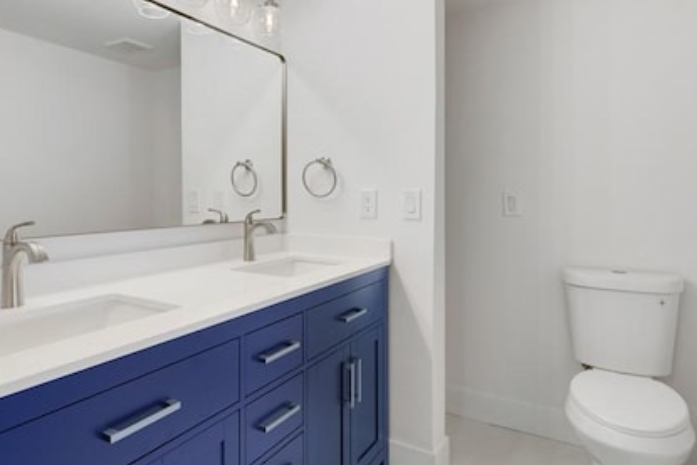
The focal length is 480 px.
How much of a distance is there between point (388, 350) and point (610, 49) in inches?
65.2

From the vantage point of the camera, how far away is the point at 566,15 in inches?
86.0

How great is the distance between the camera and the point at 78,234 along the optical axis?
1469 mm

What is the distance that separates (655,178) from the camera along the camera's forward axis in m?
2.08

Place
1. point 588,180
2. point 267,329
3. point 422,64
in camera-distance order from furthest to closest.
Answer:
point 588,180, point 422,64, point 267,329

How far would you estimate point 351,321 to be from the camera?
1718 millimetres

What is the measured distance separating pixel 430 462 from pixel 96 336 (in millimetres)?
1475

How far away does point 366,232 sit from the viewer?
80.5 inches

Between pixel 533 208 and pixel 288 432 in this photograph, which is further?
pixel 533 208

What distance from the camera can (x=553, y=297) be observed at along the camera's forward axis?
7.66ft

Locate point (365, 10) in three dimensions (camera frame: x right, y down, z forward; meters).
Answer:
(0.07, -0.95, 1.96)

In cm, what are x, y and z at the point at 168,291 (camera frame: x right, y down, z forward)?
(-53, 17, 141)

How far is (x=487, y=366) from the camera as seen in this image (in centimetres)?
252

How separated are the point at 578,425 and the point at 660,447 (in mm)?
232

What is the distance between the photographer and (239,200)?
2070 millimetres

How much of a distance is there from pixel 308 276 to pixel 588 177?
144 centimetres

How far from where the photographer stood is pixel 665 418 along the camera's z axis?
1.59 meters

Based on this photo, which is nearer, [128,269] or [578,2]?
[128,269]

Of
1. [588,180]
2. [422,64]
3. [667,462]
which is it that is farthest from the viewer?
[588,180]

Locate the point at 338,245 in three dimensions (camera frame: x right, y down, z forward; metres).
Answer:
(-0.05, 0.05, 2.11)

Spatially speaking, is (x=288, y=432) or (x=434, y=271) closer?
(x=288, y=432)

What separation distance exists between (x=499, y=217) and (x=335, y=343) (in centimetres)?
122

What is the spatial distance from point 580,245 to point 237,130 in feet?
5.42
